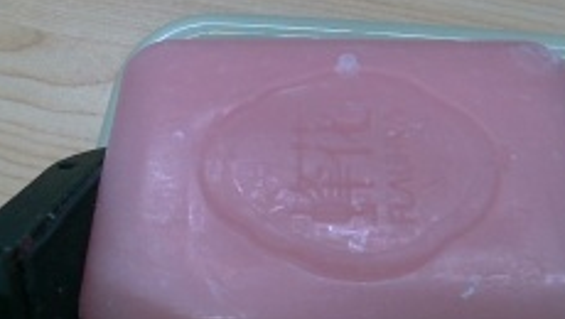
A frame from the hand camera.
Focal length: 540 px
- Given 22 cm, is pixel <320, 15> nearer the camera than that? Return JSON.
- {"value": true}
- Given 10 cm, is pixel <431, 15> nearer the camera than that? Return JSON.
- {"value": false}
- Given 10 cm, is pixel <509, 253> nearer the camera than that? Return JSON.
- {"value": true}
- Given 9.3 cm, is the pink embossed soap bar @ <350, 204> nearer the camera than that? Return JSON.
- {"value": true}
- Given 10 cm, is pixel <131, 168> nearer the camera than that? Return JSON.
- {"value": true}
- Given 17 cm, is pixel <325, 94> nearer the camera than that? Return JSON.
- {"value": true}
